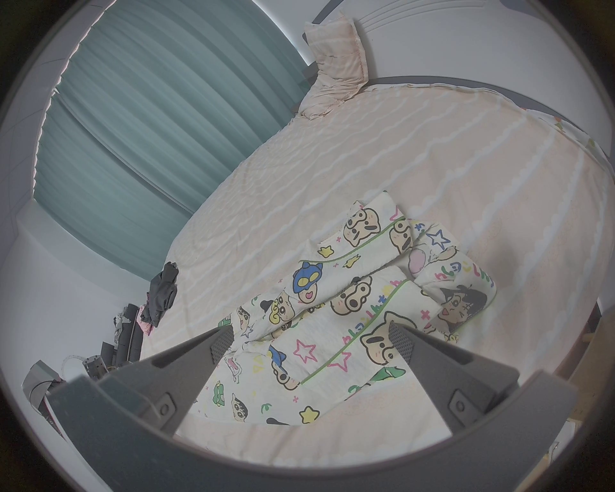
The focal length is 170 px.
estimated depth of the spot at pixel x=257, y=206:
18.6 inches
estimated depth of the spot at pixel x=203, y=254:
22.1 inches
nearer of the spot at pixel x=160, y=277 and the spot at pixel x=360, y=279:
The spot at pixel x=360, y=279
the spot at pixel x=331, y=296 depth from viewpoint:
7.0 inches
the spot at pixel x=261, y=187 camera range:
21.2 inches
